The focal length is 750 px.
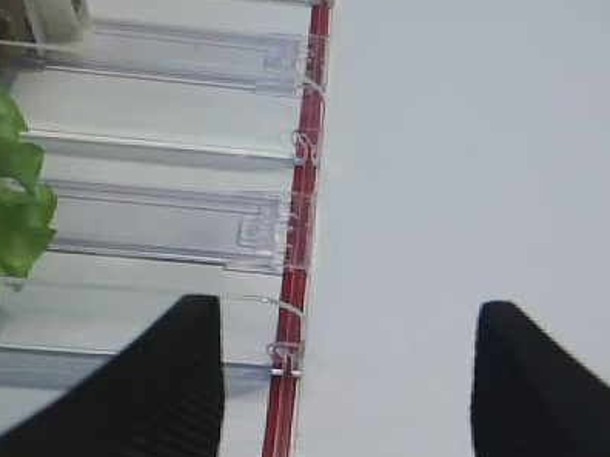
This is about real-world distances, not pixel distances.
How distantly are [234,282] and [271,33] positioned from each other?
0.156 metres

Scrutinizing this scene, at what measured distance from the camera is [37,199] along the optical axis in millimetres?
266

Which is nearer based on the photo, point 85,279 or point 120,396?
point 120,396

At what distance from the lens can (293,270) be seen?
1.079 ft

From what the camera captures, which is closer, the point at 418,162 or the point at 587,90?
the point at 418,162

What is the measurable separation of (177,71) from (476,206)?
0.549ft

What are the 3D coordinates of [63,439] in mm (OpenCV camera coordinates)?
(-23, 21, 77)

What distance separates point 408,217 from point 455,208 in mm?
23

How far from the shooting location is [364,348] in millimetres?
311

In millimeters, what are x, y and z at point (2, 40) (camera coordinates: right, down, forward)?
(-132, -82, 337)

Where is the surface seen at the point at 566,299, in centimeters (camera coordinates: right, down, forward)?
(11.5, 3.1, 32.8)

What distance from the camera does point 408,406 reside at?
0.299 metres

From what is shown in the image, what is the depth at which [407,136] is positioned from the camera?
1.228 feet

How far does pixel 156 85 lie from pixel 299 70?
0.242 feet

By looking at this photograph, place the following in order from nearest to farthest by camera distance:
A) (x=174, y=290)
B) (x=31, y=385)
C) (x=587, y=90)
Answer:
(x=31, y=385) < (x=174, y=290) < (x=587, y=90)

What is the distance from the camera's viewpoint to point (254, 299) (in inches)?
12.58

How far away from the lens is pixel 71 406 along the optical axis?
0.085 m

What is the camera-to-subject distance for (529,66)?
1.335 feet

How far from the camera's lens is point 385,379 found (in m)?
0.305

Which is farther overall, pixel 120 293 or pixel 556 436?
pixel 120 293

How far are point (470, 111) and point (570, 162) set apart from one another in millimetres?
57

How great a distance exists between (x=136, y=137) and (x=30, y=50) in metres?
0.077

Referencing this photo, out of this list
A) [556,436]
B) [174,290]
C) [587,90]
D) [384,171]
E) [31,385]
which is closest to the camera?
[556,436]
